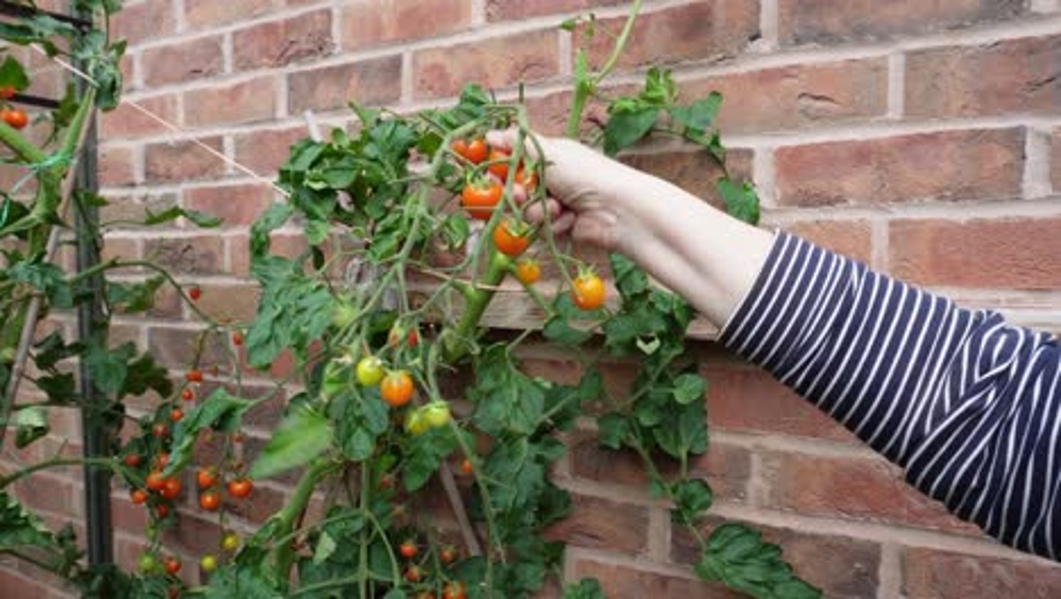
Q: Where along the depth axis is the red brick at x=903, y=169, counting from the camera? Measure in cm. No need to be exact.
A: 116 cm
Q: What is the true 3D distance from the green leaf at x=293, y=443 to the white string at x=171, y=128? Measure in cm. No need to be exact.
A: 60 cm
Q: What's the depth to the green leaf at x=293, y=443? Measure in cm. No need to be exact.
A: 110 cm
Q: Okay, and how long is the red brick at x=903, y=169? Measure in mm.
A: 215 mm
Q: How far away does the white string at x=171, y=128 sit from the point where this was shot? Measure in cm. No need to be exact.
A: 156 cm
